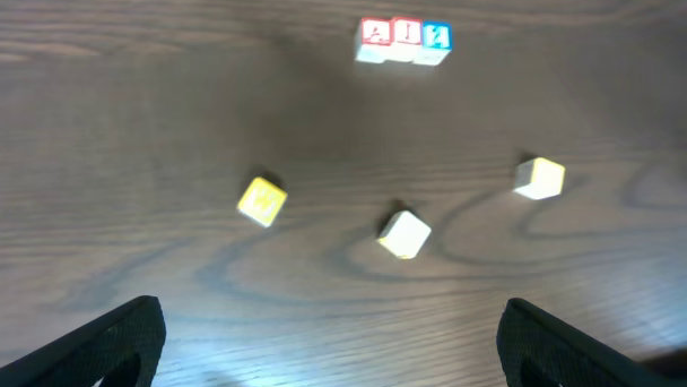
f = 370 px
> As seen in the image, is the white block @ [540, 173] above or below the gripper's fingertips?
above
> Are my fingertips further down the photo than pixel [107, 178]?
yes
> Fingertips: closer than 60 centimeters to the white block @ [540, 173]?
yes
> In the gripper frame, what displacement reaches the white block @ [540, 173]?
right by 20.5 centimeters / down by 7.1 centimeters / forward by 25.2 centimeters
